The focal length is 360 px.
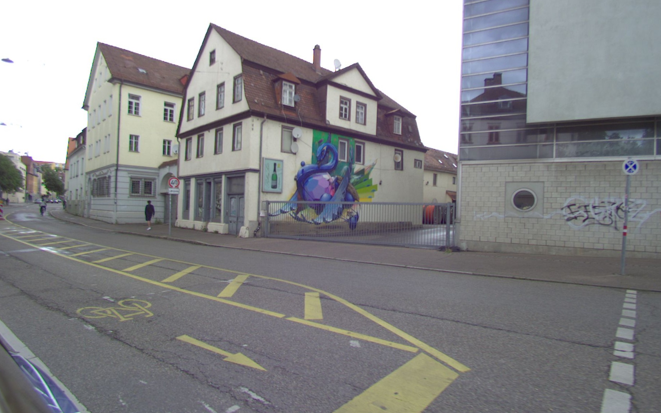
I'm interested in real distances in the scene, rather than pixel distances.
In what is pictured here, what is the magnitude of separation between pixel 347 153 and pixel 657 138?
51.4 ft

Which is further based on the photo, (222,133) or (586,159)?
(222,133)

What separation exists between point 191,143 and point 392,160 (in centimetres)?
1473

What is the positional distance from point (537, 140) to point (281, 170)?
12.7 metres

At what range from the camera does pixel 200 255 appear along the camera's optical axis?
1358 centimetres

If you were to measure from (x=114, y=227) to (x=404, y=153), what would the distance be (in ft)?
76.3

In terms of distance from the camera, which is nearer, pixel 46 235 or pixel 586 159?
pixel 586 159

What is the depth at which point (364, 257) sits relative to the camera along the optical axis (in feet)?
44.1

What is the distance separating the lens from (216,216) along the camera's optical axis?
74.1 feet

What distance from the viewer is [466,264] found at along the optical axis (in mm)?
11569

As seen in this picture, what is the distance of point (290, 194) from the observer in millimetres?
21175

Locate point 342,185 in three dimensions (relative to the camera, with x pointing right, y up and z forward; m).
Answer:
(0.77, 1.35, 23.84)

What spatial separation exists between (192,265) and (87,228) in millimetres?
21593

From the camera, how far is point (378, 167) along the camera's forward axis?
86.1ft

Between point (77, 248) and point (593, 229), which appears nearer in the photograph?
point (593, 229)

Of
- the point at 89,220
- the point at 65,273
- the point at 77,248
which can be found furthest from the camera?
the point at 89,220

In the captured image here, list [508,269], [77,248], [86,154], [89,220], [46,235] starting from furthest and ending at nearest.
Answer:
1. [86,154]
2. [89,220]
3. [46,235]
4. [77,248]
5. [508,269]

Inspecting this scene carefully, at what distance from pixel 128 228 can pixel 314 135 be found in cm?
1631

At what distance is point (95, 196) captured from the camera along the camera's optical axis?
33.6m

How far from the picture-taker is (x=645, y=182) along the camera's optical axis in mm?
12524

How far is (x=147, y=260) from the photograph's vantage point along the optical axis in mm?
11607

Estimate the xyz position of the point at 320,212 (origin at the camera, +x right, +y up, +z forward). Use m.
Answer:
(-0.67, -0.40, 22.63)

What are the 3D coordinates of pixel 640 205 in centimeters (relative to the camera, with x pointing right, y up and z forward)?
(1083, 4, 1259)
